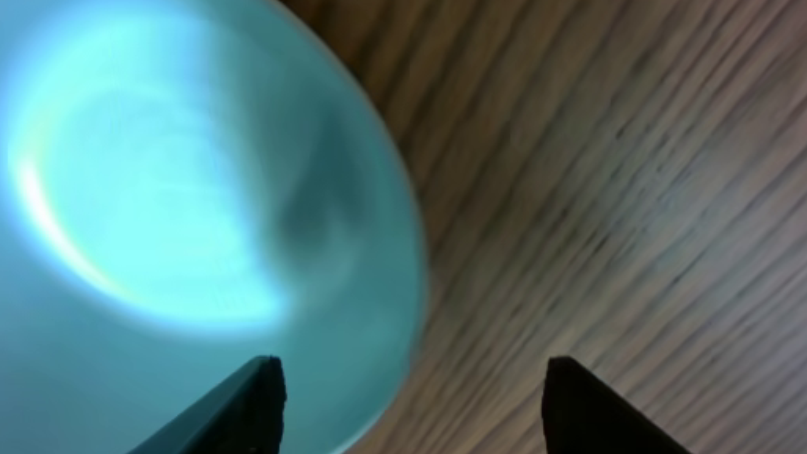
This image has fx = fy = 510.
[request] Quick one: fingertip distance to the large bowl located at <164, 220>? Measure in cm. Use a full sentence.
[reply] The large bowl located at <164, 220> is located 8.1 cm from the end effector's fingertips.
